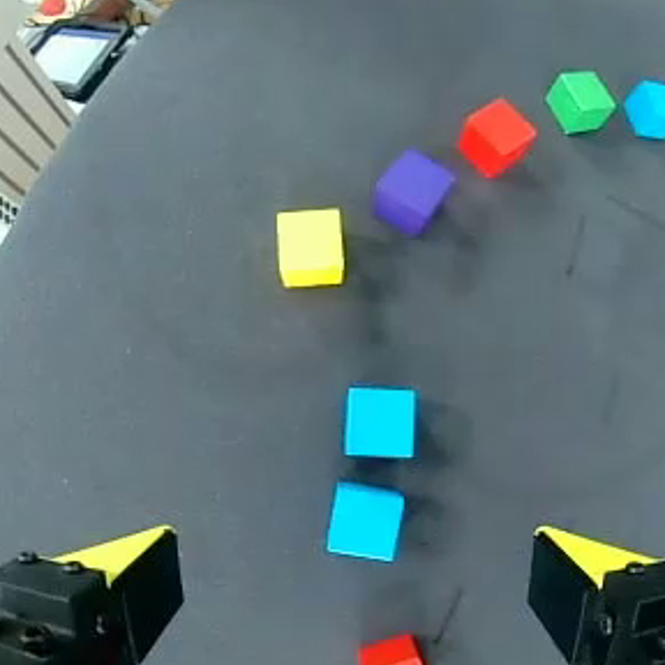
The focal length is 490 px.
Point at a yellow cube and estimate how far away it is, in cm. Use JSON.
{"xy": [308, 236], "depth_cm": 22.4}
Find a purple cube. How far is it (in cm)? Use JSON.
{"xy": [412, 190], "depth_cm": 23.1}
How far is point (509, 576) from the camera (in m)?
0.240
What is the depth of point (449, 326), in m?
0.255
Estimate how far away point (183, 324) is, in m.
0.246
